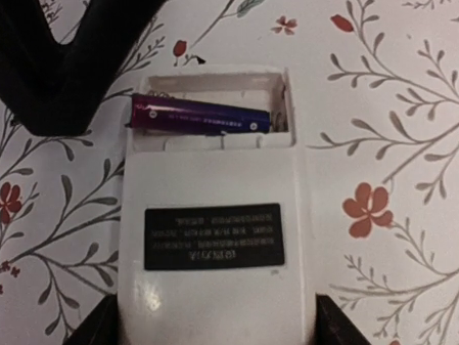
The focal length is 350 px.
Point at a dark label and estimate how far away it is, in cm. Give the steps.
Position in the image: (221, 238)
Edge pixels: (146, 240), (281, 234)
Size in pixels = sqrt((281 - 146)^2 + (240 - 234)^2) = 135 px
True size ≈ 3.6 cm
Distance from the camera = focal length * true size / size in pixels = 350 * 3.6 / 135 = 9.3 cm
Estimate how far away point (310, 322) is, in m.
0.078
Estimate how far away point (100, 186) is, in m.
0.117
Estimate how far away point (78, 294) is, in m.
0.103
